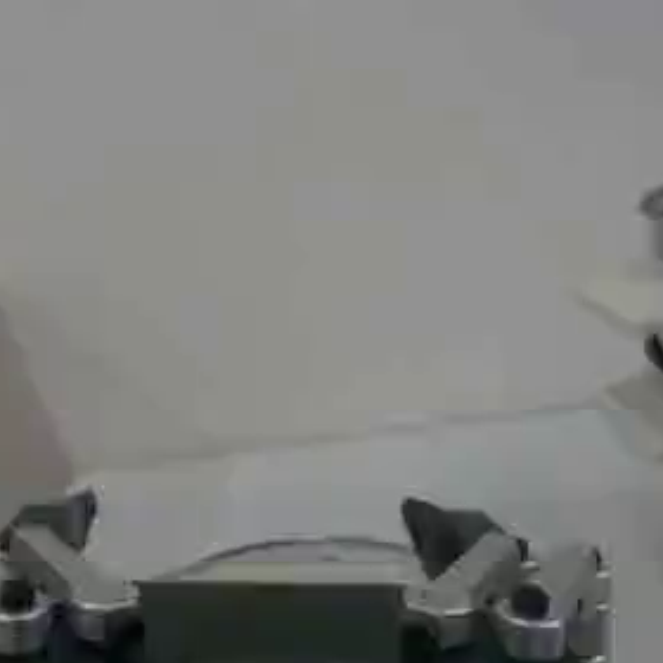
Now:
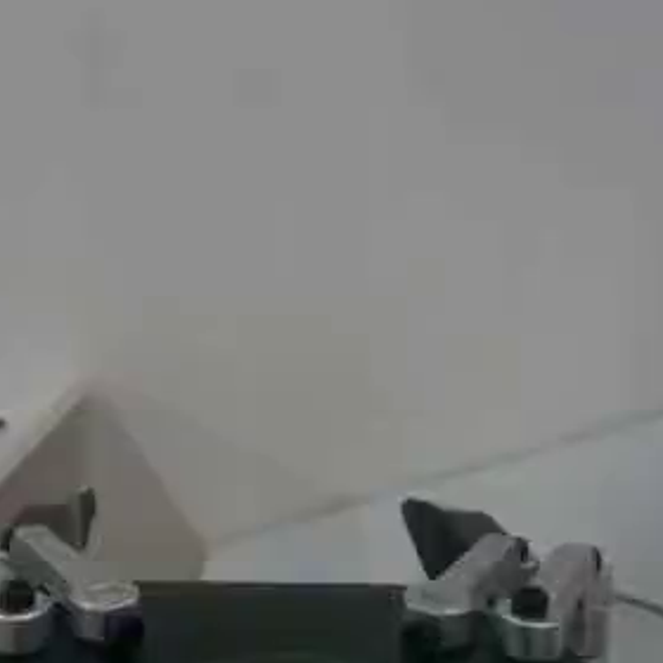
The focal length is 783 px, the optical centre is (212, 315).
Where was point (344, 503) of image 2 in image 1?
[216, 447]
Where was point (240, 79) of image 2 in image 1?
[189, 5]
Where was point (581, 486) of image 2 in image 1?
[437, 462]
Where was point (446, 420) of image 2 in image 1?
[327, 382]
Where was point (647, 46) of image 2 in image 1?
[580, 55]
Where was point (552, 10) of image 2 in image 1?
[500, 1]
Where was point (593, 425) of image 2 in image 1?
[462, 410]
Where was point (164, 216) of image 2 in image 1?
[90, 130]
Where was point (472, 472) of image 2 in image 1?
[342, 437]
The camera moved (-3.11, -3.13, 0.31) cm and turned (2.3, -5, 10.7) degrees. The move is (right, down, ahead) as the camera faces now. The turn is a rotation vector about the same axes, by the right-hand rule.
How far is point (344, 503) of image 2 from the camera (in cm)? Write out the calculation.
In image 1: (216, 447)
Lens distortion: small
With the camera's turn undone = (216, 447) rotated by (-2.3, 5, -10.7) degrees = (312, 471)
Disparity in x = 312 − 344 = -32 px
Pixels from centre = 312 − 212 = 100 px
Depth = (focal length × move right − pixels from centre × move ahead) ÷ disparity = (783 × (-3.11) − 100 × 0.31) ÷ (-32) = (-2435.13 − 31) ÷ (-32) = -2466.13 ÷ (-32) = 77.1 cm
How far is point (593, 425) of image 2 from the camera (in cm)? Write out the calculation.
In image 1: (462, 410)
Lens distortion: small
With the camera's turn undone = (462, 410) rotated by (-2.3, 5, -10.7) degrees = (558, 389)
Disparity in y = 389 − 425 = -36 px
Pixels from centre = 389 − 315 = 74 px
Depth = (focal length × move down − pixels from centre × move ahead) ÷ disparity = (783 × (-3.13) − 74 × 0.31) ÷ (-36) = (-2450.79 − 22.94) ÷ (-36) = -2473.73 ÷ (-36) = 68.7 cm
